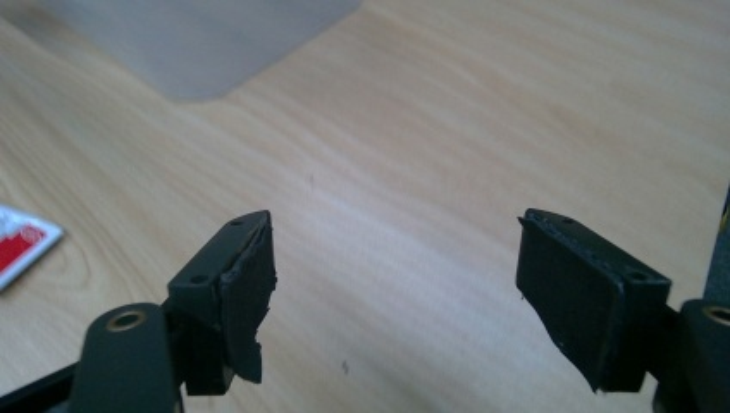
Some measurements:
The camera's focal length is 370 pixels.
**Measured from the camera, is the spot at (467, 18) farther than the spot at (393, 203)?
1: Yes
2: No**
1: Yes

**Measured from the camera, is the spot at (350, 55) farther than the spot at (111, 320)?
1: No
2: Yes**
2: Yes

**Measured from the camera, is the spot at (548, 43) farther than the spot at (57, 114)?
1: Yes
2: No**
1: Yes

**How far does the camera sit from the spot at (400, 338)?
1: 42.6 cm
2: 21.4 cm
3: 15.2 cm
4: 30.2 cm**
3: 15.2 cm

